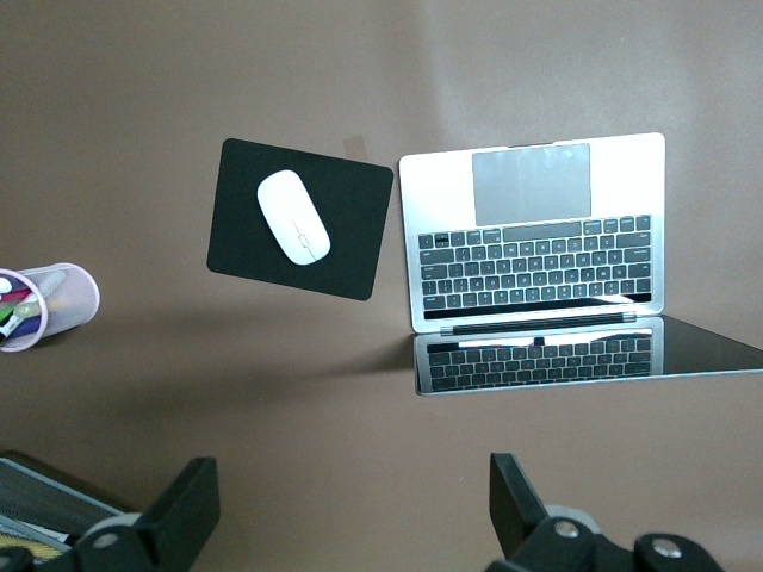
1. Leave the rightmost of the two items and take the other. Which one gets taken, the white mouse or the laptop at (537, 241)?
The white mouse
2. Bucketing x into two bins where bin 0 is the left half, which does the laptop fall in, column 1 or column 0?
Column 1
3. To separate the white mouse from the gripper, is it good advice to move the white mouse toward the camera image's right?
No
